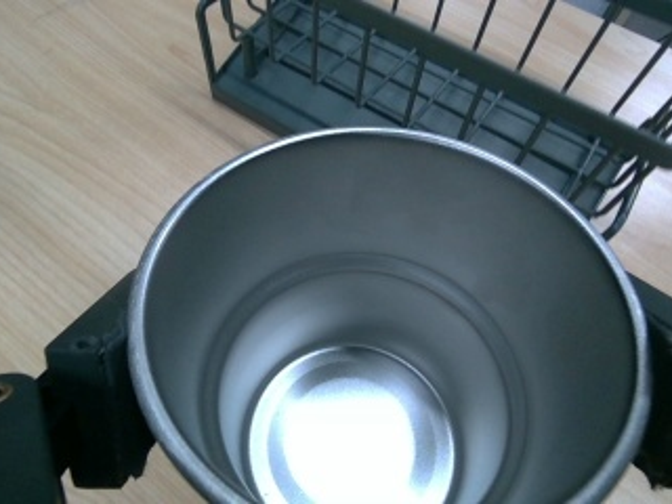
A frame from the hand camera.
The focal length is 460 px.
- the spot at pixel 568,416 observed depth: 7.1cm
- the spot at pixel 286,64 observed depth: 27.5cm
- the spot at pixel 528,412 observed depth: 8.3cm
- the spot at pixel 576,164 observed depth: 25.7cm
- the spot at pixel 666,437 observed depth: 6.5cm
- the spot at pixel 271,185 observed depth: 8.4cm
